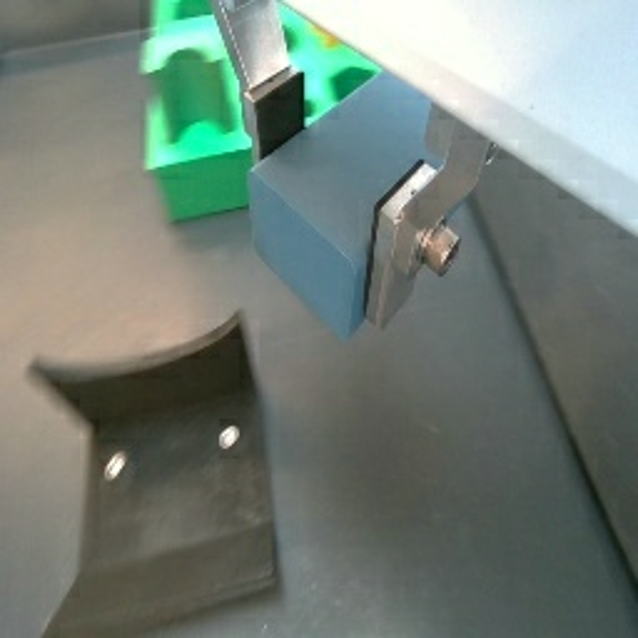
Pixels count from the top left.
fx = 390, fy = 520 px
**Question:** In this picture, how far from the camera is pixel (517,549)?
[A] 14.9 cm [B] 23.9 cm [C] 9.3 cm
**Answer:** [B] 23.9 cm

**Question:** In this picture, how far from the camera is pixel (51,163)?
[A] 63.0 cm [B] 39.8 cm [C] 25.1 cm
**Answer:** [B] 39.8 cm

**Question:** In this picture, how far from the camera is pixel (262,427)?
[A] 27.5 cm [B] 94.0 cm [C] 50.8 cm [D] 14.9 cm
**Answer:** [A] 27.5 cm

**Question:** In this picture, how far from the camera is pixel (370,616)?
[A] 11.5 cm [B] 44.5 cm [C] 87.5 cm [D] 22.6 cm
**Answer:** [D] 22.6 cm

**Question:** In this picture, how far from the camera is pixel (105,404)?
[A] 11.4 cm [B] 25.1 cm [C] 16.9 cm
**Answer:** [B] 25.1 cm

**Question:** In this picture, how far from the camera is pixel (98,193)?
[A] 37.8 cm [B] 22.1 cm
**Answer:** [A] 37.8 cm

